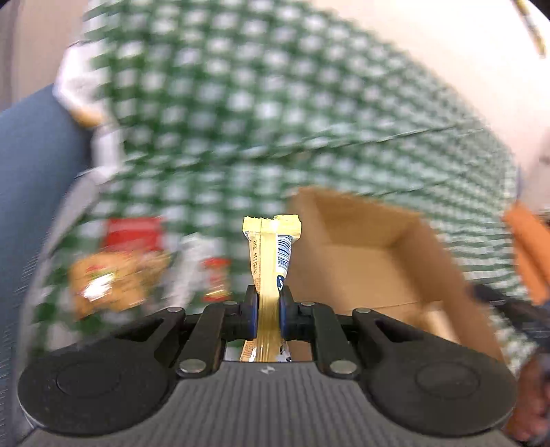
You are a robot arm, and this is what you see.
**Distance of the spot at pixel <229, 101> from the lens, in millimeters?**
I'd say 438 millimeters.

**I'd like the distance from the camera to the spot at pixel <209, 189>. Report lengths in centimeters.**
I'd estimate 47.7 centimeters.

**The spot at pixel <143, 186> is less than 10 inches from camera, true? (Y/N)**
N

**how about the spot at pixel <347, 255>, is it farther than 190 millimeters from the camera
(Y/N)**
Y

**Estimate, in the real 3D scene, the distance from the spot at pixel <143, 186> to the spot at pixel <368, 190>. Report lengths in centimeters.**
About 52.9 centimeters apart.

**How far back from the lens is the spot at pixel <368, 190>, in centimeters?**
Estimated at 62.7 centimeters.

